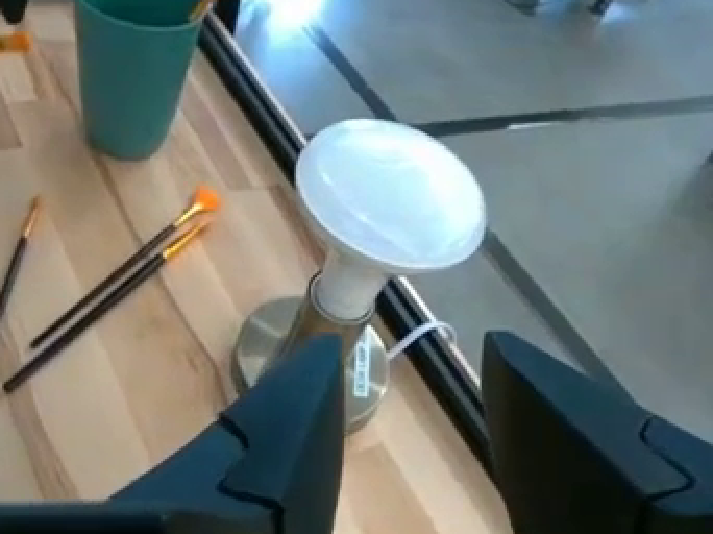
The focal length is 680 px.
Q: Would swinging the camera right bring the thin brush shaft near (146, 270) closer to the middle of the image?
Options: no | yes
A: no
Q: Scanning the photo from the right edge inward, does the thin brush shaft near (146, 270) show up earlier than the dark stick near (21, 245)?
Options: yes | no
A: yes
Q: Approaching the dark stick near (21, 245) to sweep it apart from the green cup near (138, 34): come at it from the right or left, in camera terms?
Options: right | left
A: right
